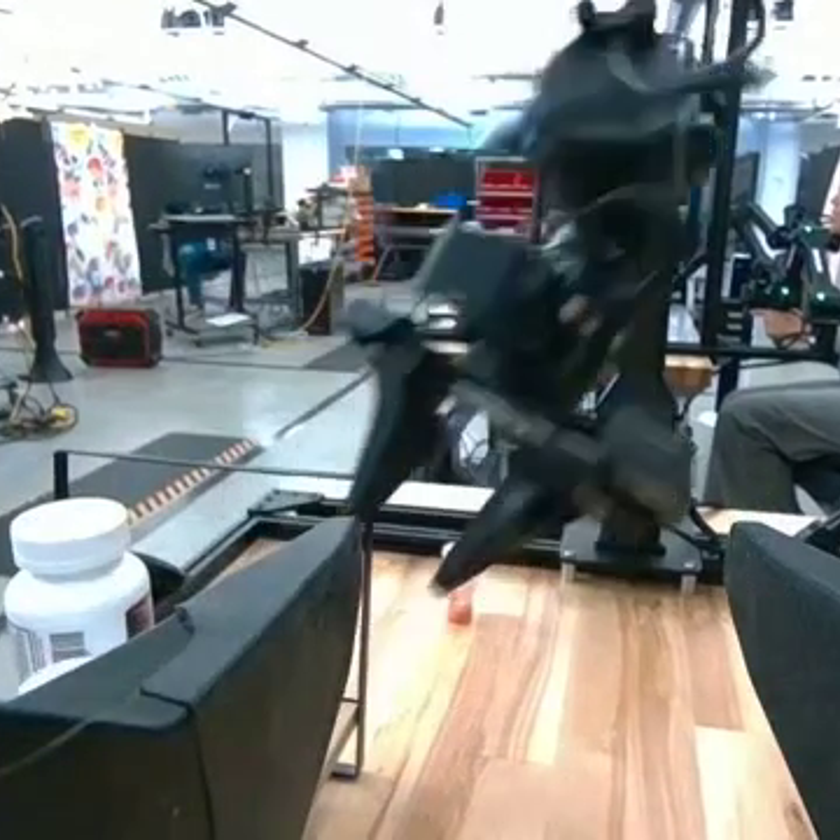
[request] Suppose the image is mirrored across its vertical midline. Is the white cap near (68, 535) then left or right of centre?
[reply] right
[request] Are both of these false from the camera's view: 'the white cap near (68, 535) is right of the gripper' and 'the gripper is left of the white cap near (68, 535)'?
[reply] yes
